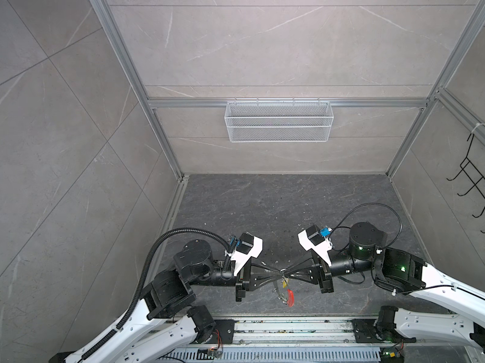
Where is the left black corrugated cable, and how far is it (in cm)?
(217, 240), 43.0 cm
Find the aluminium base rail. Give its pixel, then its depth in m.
(258, 340), 0.745 m
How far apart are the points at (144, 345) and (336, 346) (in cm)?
56.8
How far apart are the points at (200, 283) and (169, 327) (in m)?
0.246
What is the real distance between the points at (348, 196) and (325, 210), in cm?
15.5
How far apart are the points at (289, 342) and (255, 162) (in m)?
0.832
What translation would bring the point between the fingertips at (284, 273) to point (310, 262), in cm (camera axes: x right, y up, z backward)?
5.7, 3.4, 3.0
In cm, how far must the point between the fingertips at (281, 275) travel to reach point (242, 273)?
9.6
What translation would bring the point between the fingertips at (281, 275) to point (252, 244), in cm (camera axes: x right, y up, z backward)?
-6.1, 8.9, 7.2
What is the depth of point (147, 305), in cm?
43.5
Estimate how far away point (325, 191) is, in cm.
115.2
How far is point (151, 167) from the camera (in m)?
1.015
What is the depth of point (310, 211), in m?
1.073
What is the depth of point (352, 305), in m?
0.808
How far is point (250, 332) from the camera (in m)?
0.764
